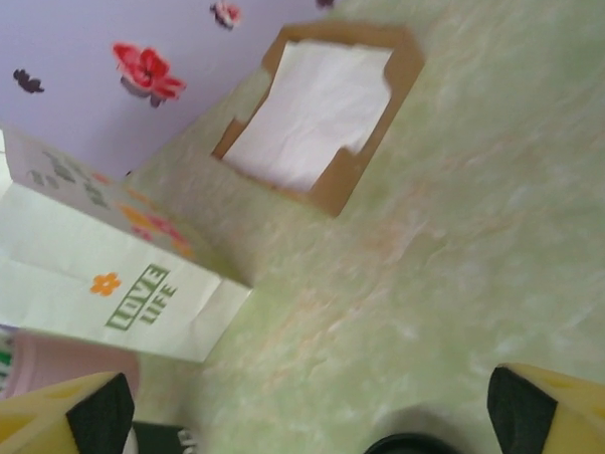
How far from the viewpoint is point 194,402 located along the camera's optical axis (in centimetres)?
45.1

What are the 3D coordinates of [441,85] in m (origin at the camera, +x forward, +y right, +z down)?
(0.419, 0.149, -0.151)

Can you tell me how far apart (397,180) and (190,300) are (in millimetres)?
251

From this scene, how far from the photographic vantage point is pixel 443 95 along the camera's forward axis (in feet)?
1.354

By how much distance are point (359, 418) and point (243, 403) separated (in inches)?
5.36

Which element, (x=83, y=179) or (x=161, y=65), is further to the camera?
(x=161, y=65)

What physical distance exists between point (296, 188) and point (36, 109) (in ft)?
1.583

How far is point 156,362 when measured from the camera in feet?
1.691

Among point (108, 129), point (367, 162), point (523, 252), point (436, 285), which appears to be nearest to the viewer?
point (523, 252)

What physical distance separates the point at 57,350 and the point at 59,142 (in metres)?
0.398

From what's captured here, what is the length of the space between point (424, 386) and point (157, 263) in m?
0.261

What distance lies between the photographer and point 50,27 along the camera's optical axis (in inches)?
21.12

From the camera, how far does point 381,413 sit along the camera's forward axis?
1.072 ft

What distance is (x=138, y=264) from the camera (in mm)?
357

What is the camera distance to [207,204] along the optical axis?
1.907ft

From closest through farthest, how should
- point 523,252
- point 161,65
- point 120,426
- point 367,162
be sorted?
point 120,426 < point 523,252 < point 367,162 < point 161,65

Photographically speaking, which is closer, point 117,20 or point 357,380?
point 357,380

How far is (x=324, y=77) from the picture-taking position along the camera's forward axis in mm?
496

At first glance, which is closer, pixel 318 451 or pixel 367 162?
pixel 318 451

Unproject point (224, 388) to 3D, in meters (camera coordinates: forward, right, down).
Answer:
(0.433, -0.087, 0.180)

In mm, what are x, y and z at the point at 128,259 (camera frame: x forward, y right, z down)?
(349, -156, 29)

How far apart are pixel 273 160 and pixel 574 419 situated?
450 millimetres

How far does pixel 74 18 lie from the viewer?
53.3cm
